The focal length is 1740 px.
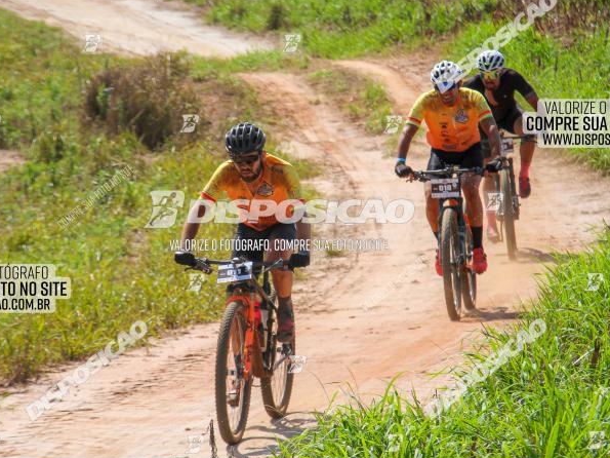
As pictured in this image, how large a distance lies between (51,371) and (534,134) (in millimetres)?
7202

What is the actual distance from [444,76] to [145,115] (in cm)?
1732

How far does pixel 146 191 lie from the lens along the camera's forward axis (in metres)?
29.7

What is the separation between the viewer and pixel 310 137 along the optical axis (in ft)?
115

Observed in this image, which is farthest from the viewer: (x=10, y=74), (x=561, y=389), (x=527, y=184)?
(x=10, y=74)

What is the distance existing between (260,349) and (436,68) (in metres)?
5.48

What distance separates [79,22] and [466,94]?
125 ft

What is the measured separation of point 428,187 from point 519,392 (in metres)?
7.14

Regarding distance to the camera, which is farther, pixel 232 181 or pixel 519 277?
pixel 519 277

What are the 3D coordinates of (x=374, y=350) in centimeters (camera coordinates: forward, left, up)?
(1733, -70, -121)

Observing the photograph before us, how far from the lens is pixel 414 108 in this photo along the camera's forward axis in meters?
18.9

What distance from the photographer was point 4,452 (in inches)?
555

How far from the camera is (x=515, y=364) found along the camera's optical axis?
39.8ft

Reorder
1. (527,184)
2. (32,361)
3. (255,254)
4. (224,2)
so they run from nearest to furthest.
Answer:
(255,254) < (32,361) < (527,184) < (224,2)

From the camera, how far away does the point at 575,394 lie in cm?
1081

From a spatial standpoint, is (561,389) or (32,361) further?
(32,361)

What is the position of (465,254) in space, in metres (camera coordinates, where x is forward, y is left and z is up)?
(18.12, -1.68, -0.26)

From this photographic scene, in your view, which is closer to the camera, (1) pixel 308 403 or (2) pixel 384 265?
(1) pixel 308 403

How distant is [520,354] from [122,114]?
23.2 m

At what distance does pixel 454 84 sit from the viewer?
1797 centimetres

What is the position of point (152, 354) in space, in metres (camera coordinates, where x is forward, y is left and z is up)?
(18.67, 1.64, -1.35)

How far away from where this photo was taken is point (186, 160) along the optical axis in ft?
103

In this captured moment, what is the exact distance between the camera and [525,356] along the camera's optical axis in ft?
40.4
